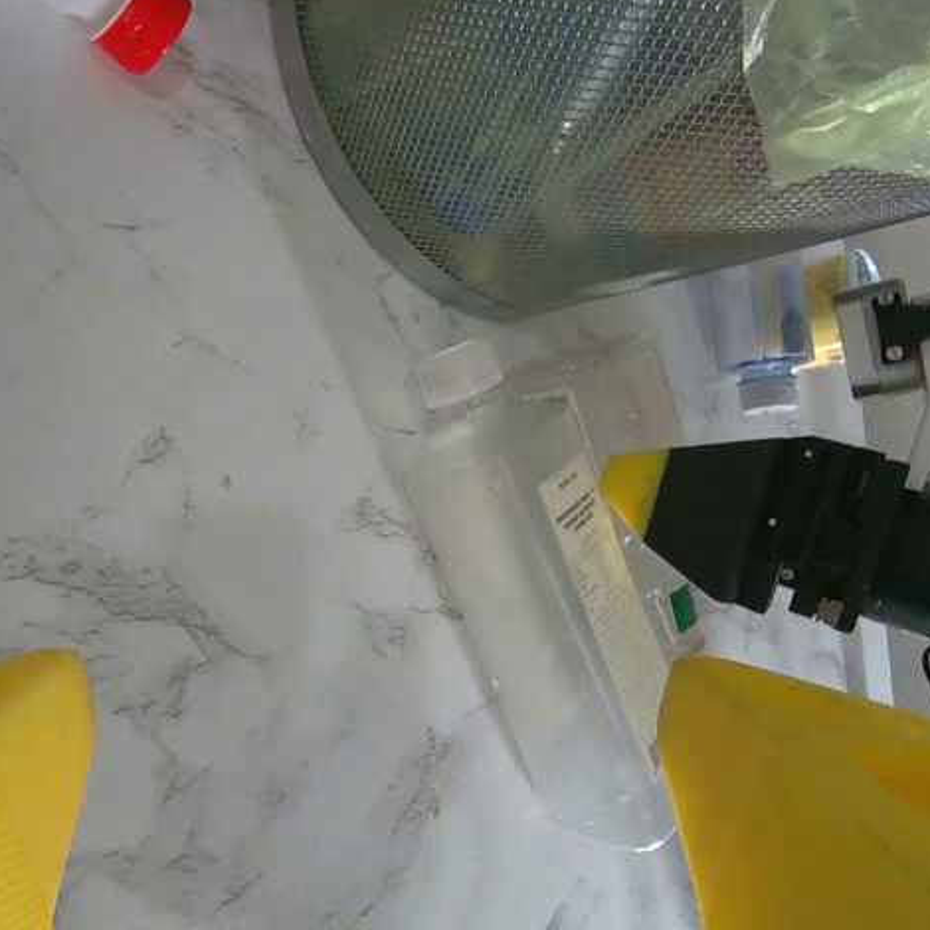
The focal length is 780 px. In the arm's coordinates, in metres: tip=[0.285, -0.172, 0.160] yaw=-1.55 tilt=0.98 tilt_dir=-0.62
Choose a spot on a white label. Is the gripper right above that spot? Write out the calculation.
White label: at (634, 657)
Going straight down, the gripper lands at: (8, 647)
Offset right in the picture ≈ 0.206 m
Offset up in the picture ≈ -0.006 m
Picture right, in the arm's axes = (cos(yaw), sin(yaw)) = (cos(-1.55), sin(-1.55)) = (0.021, -1.000)
Picture up, in the arm's axes = (-sin(yaw), cos(yaw)) = (1.000, 0.021)
Move = offset right × picture right + offset up × picture up = 0.206 × (0.021, -1.000) + (-0.006) × (1.000, 0.021) = (-0.002, -0.206) m
Target = tip + move = (0.285, -0.172) + (-0.002, -0.206) = (0.283, -0.378) m
Length of the move = √((-0.002)² + (-0.206)²) = 0.206 m
Lined up (within 0.02 m)? 0.206 ≥ 0.02, so no
